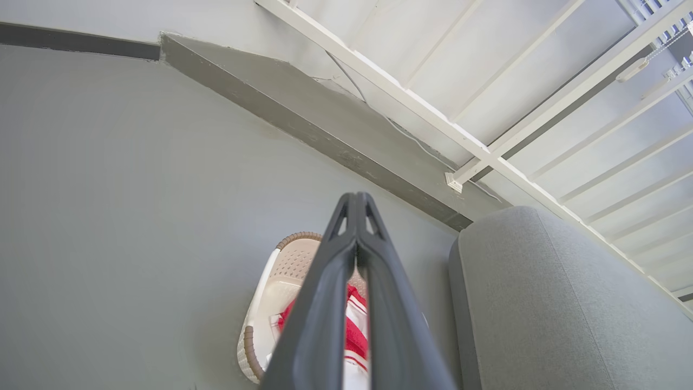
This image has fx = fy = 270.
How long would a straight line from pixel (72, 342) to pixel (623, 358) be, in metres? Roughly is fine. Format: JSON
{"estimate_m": 0.80}
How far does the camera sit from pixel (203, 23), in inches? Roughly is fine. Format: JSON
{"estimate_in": 26}
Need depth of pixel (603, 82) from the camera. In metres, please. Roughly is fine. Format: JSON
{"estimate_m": 0.74}
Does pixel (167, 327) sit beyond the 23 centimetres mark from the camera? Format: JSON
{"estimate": true}
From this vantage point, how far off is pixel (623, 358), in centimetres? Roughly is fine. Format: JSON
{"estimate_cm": 39}
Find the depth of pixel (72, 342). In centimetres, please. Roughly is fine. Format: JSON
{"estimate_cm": 32}
